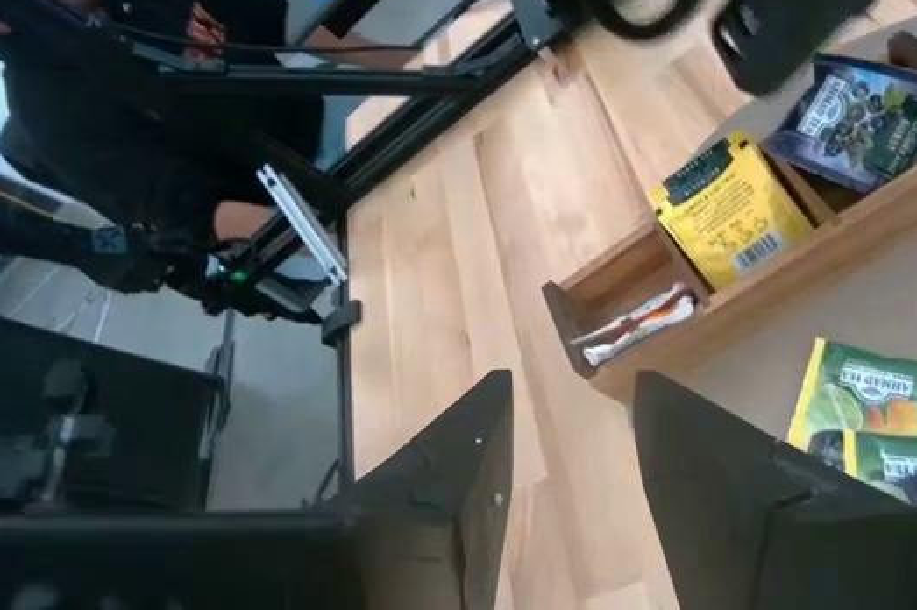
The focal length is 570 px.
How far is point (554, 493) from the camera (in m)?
0.38
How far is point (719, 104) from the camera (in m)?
0.42
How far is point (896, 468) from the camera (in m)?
0.26
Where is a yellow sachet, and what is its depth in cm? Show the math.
Pixel: (726, 204)
Endpoints: (677, 249), (777, 177)
Span in pixels = sqrt((777 - 677)^2 + (249 - 177)^2) = 123 px
Actual span: about 6.8 cm
Distance from the camera = focal length * actual span / span in pixels = 570 * 6.8 / 123 = 31.5 cm
